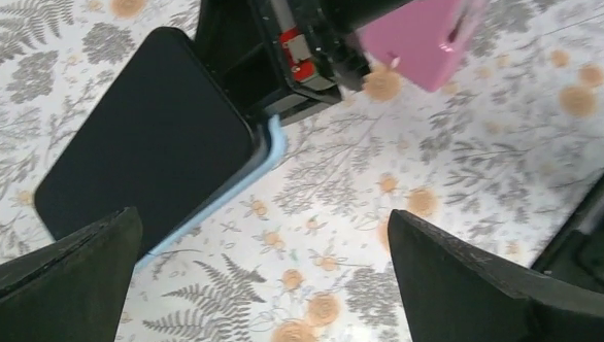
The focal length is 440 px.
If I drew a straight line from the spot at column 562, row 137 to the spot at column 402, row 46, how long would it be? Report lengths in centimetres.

20.0 cm

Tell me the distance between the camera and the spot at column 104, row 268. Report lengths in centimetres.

12.3 cm

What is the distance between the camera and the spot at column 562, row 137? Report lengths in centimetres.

50.0 cm

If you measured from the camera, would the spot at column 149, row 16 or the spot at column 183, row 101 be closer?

The spot at column 183, row 101

